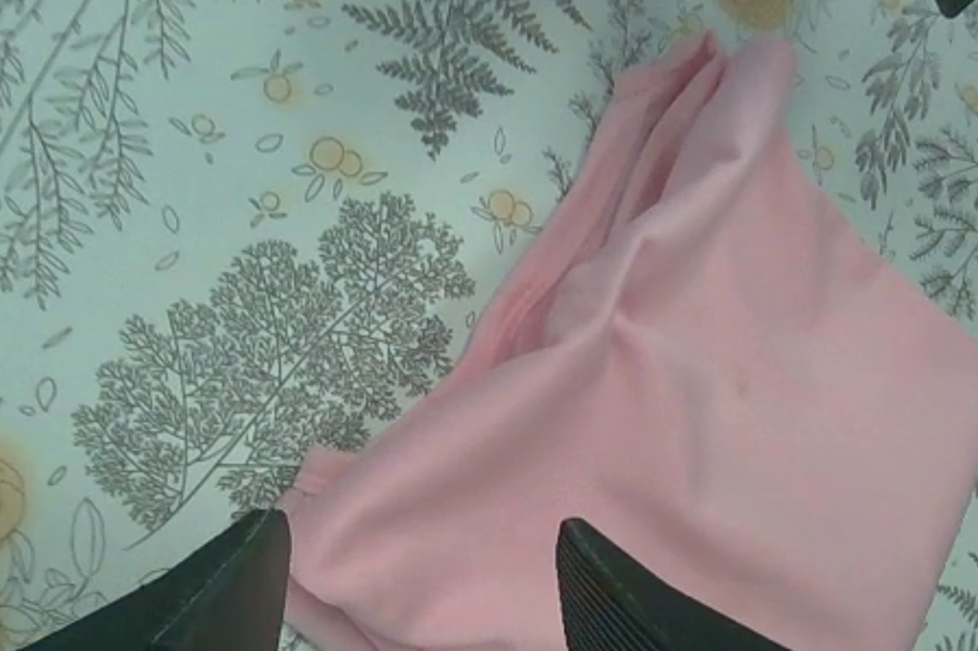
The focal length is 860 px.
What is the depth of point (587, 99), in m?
0.298
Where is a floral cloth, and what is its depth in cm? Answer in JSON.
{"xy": [138, 194], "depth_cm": 23.9}
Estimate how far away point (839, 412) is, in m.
0.295
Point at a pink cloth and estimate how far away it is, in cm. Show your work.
Location: (704, 377)
Edge pixels: (496, 299), (912, 643)
Size in the image = sqrt((912 - 496)^2 + (643 - 299)^2) = 540 px
Actual size ≈ 17.2 cm
Distance = focal length * actual size / size in the image = 860 * 17.2 / 540 = 27.4 cm
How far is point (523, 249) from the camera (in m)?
0.284
